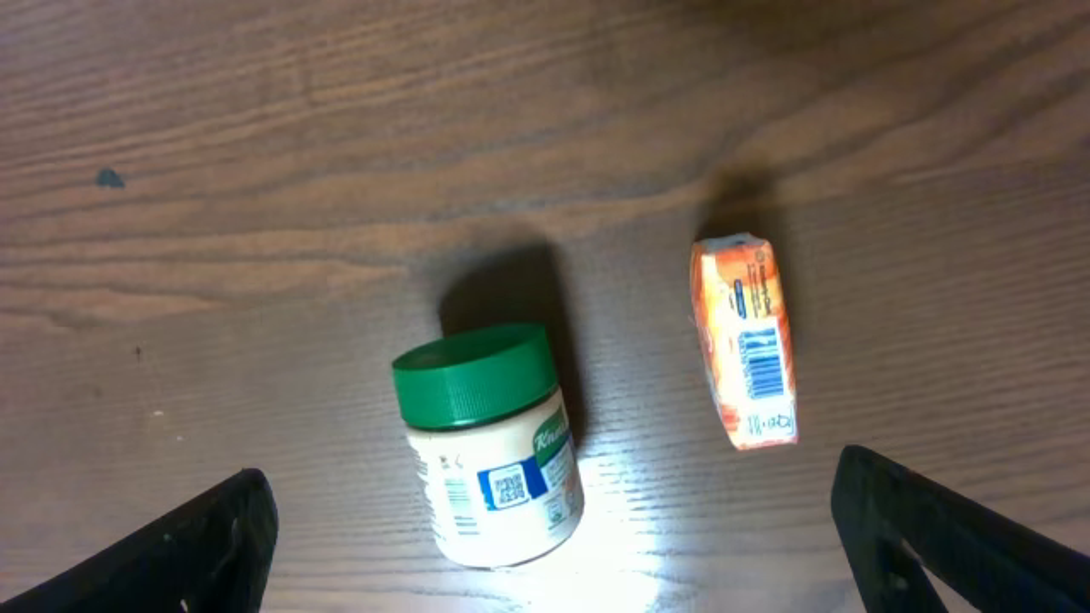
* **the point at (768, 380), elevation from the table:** 2 in.
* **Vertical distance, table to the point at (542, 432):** 2 in.
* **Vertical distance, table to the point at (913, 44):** 0 in.
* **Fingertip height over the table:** 6 in.
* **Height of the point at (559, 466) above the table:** 2 in.
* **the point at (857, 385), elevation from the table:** 0 in.
